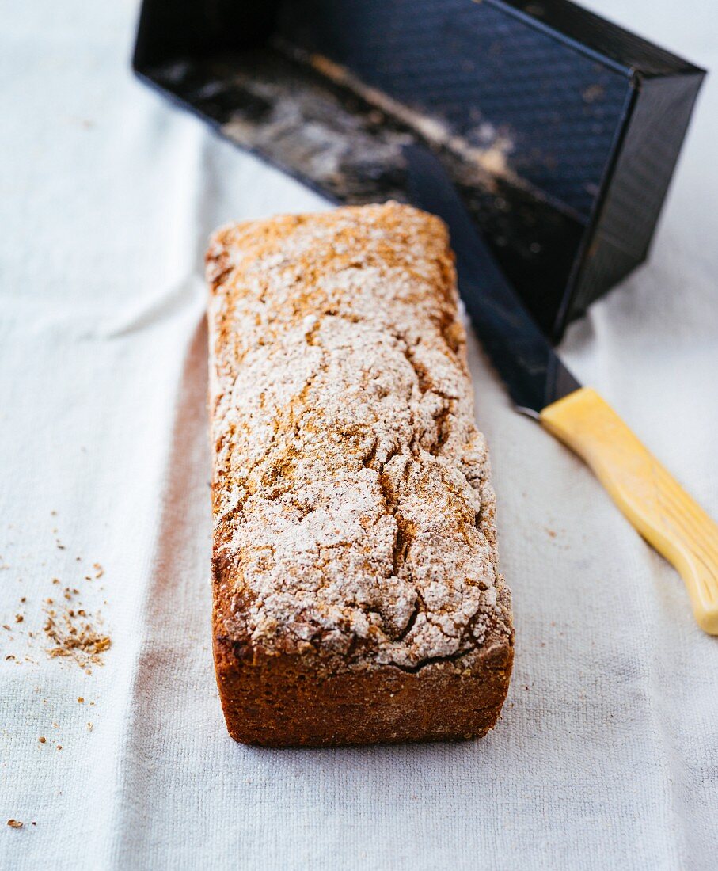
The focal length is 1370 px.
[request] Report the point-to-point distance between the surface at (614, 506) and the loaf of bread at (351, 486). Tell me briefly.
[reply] 5.2 inches
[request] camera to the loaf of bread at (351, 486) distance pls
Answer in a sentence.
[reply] The depth is 18.9 inches.
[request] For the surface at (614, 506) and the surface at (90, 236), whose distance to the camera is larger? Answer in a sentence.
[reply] It's the surface at (90, 236).
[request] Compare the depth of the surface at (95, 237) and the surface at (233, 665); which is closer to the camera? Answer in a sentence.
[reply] Pretty sure it's the surface at (233, 665).
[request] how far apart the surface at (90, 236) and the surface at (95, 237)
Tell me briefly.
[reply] Approximately 0.1 inches.
